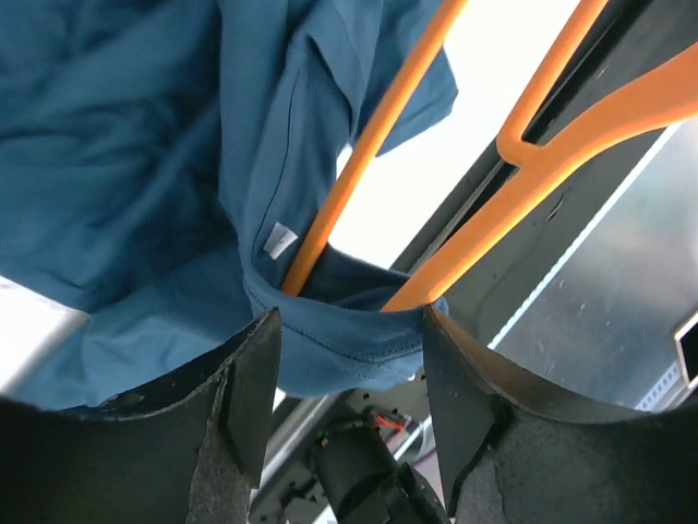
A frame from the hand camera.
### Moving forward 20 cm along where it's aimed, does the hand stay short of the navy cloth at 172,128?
No

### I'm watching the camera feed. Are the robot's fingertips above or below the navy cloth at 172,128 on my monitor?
In the image, the robot's fingertips are below the navy cloth at 172,128.

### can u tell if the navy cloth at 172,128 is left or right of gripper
The navy cloth at 172,128? left.

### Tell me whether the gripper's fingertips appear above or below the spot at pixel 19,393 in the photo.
The gripper's fingertips appear above the spot at pixel 19,393 in the photo.

